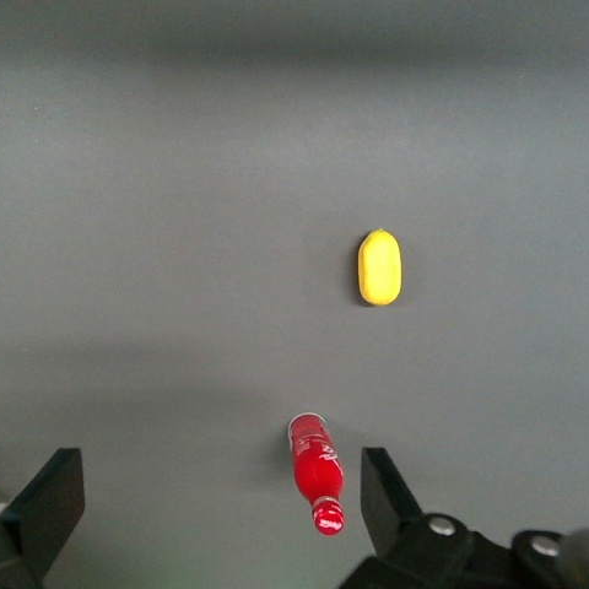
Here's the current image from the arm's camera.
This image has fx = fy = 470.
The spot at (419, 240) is 0.000 m above the table.
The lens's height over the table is 0.573 m.
